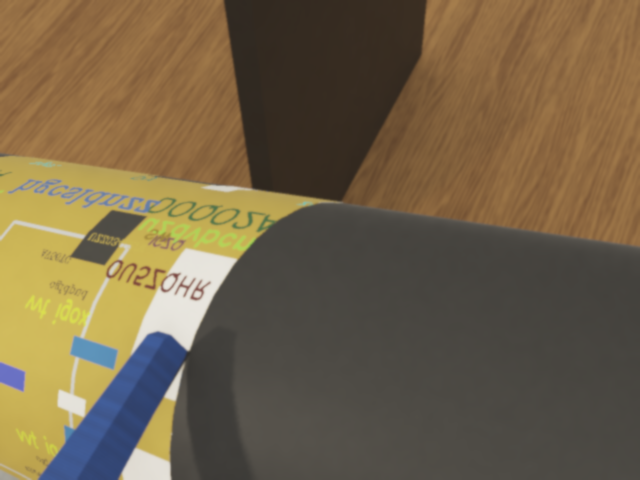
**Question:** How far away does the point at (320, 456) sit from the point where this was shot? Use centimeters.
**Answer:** Approx. 13.8 cm

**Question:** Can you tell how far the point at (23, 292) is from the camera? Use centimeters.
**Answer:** Approx. 18.9 cm

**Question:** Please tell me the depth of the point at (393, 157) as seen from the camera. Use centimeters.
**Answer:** Approx. 179.0 cm

